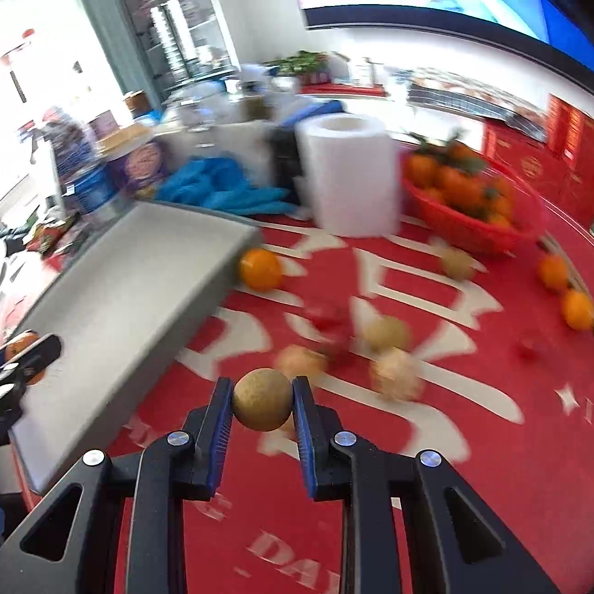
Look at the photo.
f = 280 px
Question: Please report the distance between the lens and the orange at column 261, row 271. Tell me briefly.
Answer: The orange at column 261, row 271 has a depth from the camera of 0.203 m.

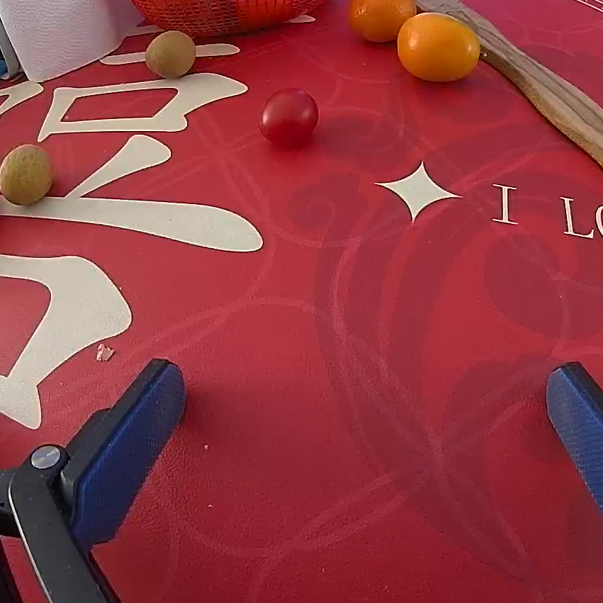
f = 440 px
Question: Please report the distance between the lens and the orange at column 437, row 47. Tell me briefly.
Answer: The orange at column 437, row 47 has a depth from the camera of 0.175 m.

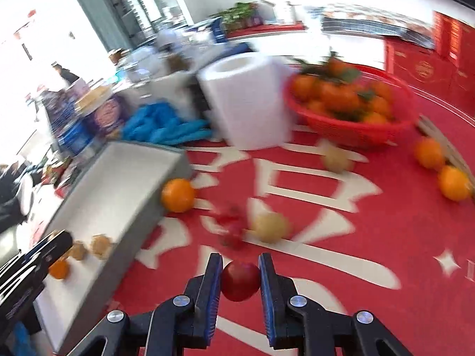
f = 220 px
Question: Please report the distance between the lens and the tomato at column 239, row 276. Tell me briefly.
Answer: The tomato at column 239, row 276 has a depth from the camera of 0.101 m.

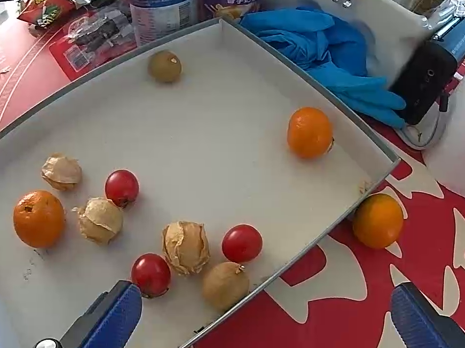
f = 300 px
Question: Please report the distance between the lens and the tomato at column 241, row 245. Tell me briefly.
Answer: The tomato at column 241, row 245 has a depth from the camera of 0.168 m.

